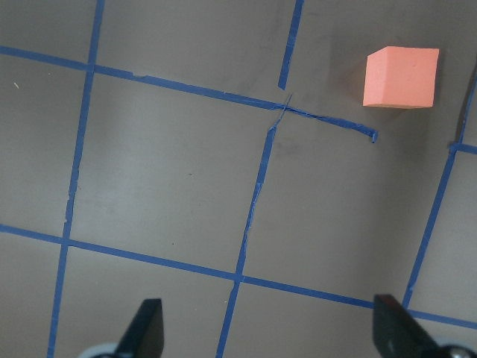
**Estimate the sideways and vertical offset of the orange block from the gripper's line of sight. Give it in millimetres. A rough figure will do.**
To line the gripper up with the orange block, it should move 161 millimeters right and 152 millimeters up.

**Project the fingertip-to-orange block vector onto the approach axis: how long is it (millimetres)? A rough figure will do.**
Along the tool axis, the orange block sits beyond the tool tip by 237 millimeters.

